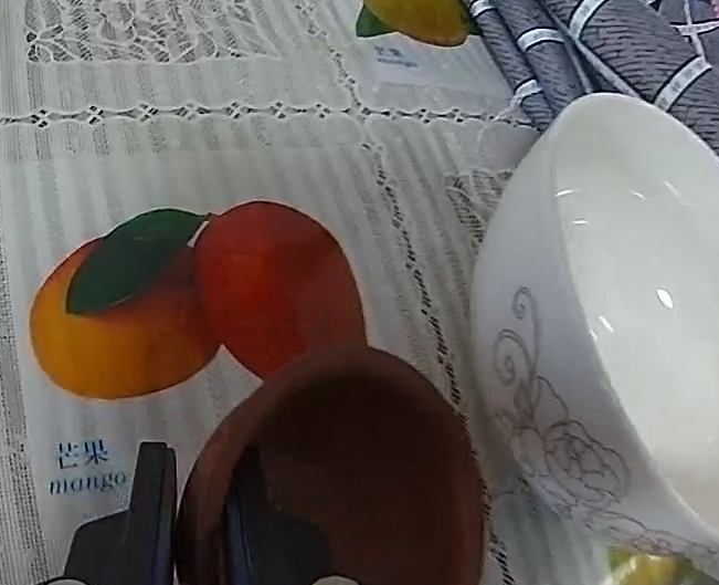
Q: Looking at this photo, is point column 304, row 568 farther from the camera than point column 408, row 557?
A) Yes
B) No
A: B)
Q: What distance separates point column 429, row 470 from the camera?
A) 13.4 cm
B) 7.0 cm
A: A)
Q: Tell me: point column 372, row 532 or point column 157, row 217, which is nearer the camera?
A) point column 372, row 532
B) point column 157, row 217
A: A)
Q: camera to point column 169, row 520 distance pls
A) 9.0 cm
B) 3.9 cm
C) 13.6 cm
D) 5.9 cm
A: A)
Q: Estimate the camera's range to point column 298, row 438.
A) 13.1 cm
B) 61.7 cm
C) 36.8 cm
D) 21.9 cm
A: A)
Q: Point column 372, row 532 from point column 304, row 568, distance?
A) 3.1 cm
B) 5.0 cm
A: B)
